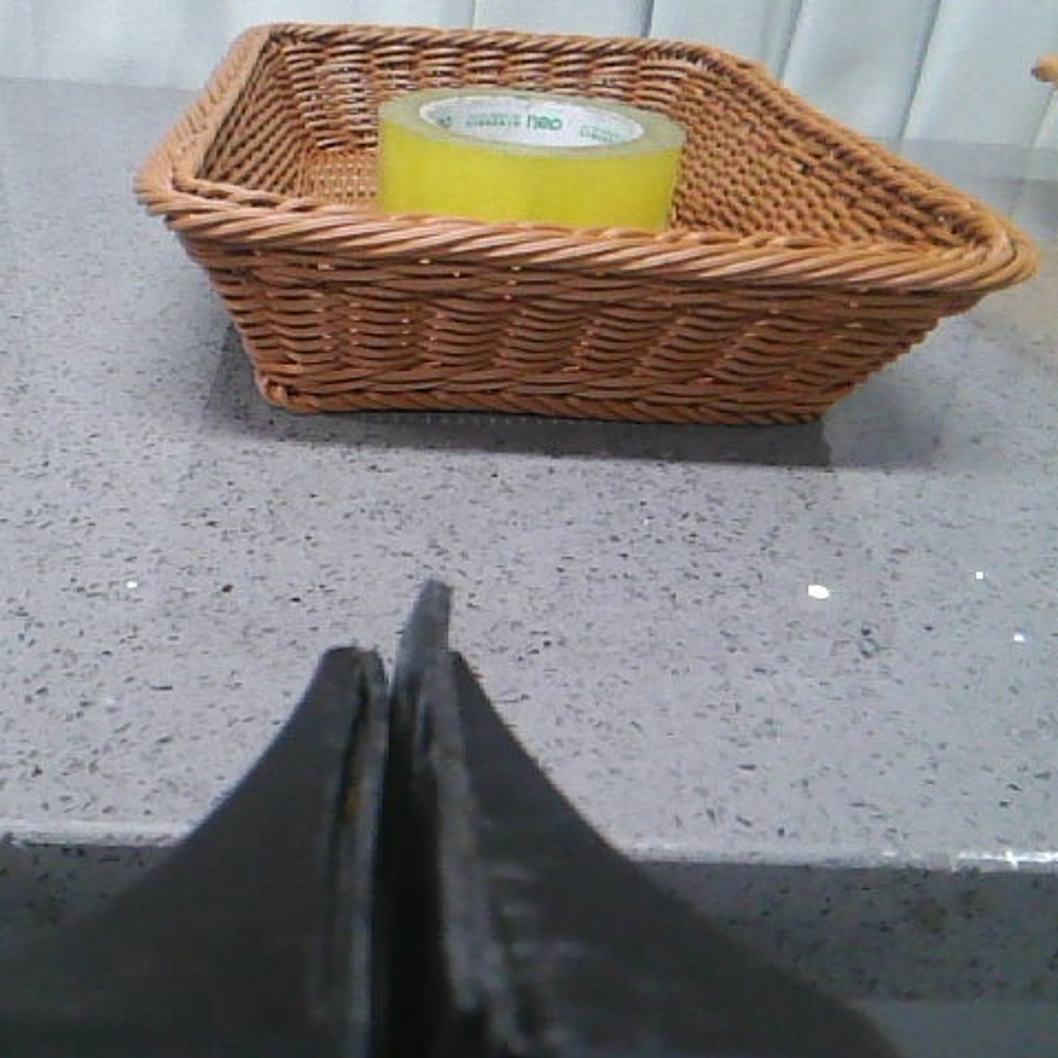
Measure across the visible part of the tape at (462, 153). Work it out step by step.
Physical size ≈ 10.4 cm
Opposite edges: (380, 146), (677, 167)
Size in pixels = sqrt((677 - 380)^2 + (167 - 146)^2) = 298 px
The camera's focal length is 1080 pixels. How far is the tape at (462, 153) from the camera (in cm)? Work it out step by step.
Depth = focal length * physical size / size in pixels = 1080 * 10.4 / 298 = 37.7 cm
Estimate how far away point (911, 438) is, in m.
0.333
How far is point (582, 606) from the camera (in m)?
0.246
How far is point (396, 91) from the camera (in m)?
0.558
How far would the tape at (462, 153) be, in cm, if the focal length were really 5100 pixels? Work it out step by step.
Depth = focal length * physical size / size in pixels = 5100 * 10.4 / 298 = 178.0 cm
